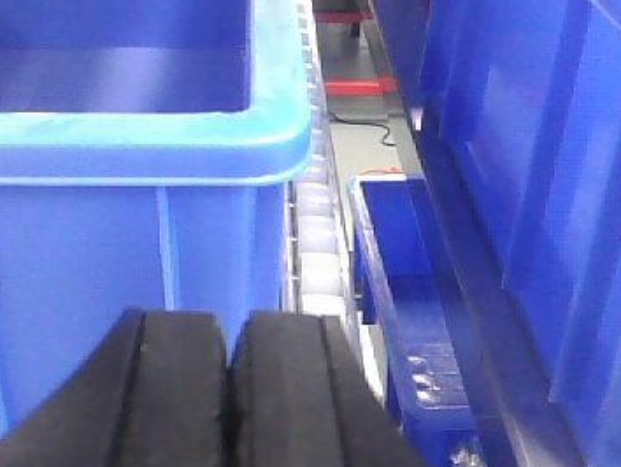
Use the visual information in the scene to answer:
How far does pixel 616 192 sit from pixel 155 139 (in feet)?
0.513

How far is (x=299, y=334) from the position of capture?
0.357 ft

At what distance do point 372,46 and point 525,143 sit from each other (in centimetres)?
34.1

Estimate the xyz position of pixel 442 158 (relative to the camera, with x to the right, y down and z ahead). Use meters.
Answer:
(0.080, -0.046, 0.536)

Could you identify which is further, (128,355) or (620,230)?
(620,230)

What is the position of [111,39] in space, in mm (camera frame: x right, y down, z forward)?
(-155, -152, 658)

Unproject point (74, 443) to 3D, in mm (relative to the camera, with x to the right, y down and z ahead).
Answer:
(-23, 20, 82)

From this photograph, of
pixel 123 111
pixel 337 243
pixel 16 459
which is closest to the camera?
pixel 16 459

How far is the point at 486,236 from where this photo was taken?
1.540 ft

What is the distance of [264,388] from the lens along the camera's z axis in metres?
0.097

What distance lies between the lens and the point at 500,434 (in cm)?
36.7

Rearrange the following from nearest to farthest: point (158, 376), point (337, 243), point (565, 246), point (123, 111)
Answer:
point (158, 376) < point (565, 246) < point (337, 243) < point (123, 111)

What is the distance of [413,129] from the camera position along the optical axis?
1.868ft

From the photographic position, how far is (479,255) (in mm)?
457

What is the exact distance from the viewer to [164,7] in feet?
2.123

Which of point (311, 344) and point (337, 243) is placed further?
point (337, 243)

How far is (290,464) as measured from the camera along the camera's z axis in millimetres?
86

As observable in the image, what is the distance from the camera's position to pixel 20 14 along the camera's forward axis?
0.638 m

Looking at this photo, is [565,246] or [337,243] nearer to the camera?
[565,246]

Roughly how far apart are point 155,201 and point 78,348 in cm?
6.8

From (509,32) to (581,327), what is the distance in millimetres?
148

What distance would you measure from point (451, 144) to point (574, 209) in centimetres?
20.0

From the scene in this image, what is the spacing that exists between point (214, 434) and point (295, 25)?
220mm
